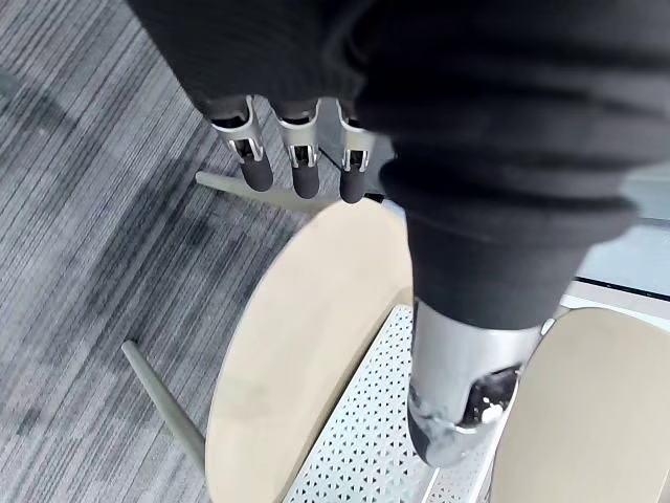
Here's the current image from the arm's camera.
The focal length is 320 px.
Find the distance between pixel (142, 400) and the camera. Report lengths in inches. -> approx. 24.3 inches
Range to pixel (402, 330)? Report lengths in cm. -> approx. 39.6 centimetres
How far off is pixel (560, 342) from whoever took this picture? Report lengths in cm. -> approx. 44.5 centimetres
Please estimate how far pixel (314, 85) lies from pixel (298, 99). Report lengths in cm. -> approx. 0.7 centimetres
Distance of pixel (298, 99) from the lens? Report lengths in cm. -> approx. 7.1 centimetres
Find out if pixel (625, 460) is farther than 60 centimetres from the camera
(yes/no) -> no
